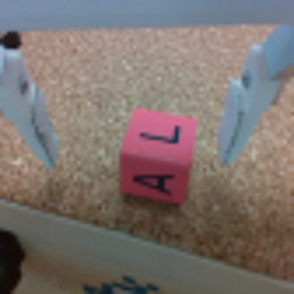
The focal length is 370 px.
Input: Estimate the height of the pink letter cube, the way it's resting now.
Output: 4cm
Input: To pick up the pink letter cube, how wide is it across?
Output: 3cm
